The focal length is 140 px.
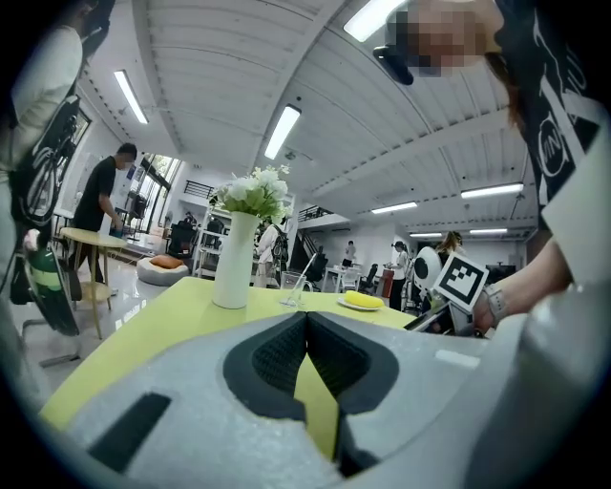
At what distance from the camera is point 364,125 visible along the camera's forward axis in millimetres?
1681

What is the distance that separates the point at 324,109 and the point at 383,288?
18.022 feet

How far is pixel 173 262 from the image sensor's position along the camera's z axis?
2086 mm

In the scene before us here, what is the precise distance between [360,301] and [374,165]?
2676 mm

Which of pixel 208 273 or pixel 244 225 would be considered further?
pixel 208 273

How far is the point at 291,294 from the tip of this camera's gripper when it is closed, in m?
0.359

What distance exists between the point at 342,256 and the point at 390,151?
4304 millimetres

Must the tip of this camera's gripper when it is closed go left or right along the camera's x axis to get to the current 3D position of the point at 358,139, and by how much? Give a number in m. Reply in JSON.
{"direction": "right", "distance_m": 0.841}

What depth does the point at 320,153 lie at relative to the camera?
252.8 cm

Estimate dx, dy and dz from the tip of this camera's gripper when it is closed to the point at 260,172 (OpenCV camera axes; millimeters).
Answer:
(-111, -207, 186)

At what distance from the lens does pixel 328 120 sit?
5.740 feet

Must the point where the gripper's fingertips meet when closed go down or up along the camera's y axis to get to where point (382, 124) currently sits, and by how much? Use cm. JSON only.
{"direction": "up", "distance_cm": 170.6}

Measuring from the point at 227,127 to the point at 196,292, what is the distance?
9.834 ft

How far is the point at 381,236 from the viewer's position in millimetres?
5167

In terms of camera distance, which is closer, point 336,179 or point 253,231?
point 253,231

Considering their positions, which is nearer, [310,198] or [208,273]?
[208,273]

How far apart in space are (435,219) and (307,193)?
433.6cm

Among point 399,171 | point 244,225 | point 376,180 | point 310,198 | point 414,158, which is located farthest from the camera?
point 310,198

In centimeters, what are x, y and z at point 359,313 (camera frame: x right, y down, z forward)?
(18.9, 25.9, 46.3)

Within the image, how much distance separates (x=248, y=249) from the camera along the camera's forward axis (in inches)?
13.97

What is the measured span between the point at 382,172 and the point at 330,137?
1325 mm

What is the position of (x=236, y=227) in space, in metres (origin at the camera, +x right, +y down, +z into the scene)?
(-0.175, -0.033, 0.339)

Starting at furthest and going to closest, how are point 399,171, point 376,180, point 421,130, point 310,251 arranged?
1. point 310,251
2. point 376,180
3. point 399,171
4. point 421,130

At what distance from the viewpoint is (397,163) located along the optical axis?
88.18 inches

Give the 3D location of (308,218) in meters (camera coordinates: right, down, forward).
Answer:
(0.101, -0.908, 5.656)

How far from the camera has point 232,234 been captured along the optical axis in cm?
33.8

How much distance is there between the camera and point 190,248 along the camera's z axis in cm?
277.1
